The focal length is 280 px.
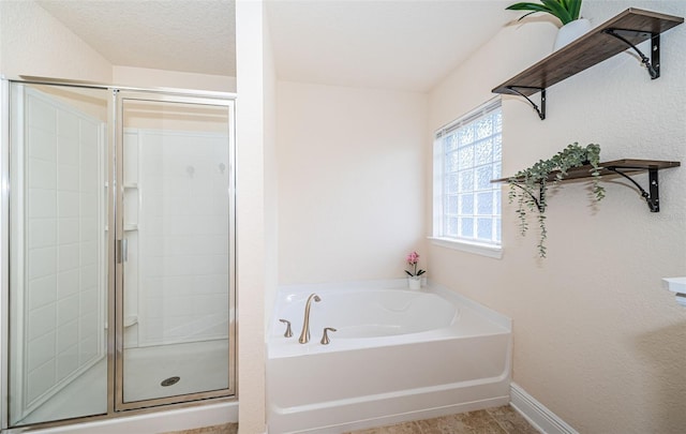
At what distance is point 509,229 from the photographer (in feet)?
5.96

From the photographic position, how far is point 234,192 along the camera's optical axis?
5.55ft

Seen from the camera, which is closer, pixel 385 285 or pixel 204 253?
pixel 204 253

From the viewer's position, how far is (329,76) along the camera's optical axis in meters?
2.51

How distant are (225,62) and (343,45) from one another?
1.07 meters

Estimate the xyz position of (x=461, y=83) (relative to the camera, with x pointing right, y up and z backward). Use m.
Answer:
(0.98, 1.11, -2.31)

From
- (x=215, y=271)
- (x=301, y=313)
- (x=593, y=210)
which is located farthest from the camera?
(x=301, y=313)

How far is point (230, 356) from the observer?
5.66 feet

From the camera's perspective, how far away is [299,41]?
6.60 feet

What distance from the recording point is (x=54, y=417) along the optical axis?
1.54 meters

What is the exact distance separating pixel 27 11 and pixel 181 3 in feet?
2.82

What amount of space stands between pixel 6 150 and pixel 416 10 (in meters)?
2.46

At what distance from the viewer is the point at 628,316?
3.85 ft

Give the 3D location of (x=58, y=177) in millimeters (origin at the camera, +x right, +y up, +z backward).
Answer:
(-1793, 250, -1760)

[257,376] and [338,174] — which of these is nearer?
[257,376]

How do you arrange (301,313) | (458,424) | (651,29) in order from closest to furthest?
(651,29), (458,424), (301,313)

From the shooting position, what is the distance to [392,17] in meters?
1.77

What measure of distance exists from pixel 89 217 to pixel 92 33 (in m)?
1.33

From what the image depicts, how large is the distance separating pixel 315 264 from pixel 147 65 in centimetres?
231

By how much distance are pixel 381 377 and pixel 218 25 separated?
2.51m

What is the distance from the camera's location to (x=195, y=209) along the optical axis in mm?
2002

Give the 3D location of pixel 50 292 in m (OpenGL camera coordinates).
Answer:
(-1.81, -0.46, -1.73)
